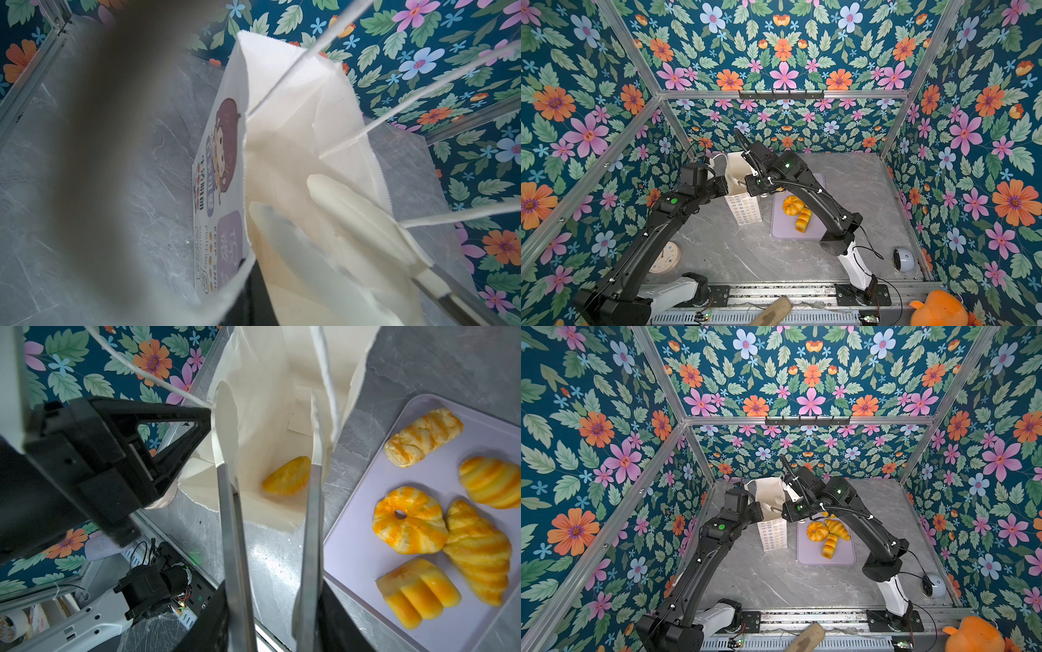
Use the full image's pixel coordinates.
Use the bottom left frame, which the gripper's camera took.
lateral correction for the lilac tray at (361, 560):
Right by 17.4cm
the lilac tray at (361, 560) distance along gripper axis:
19.1cm
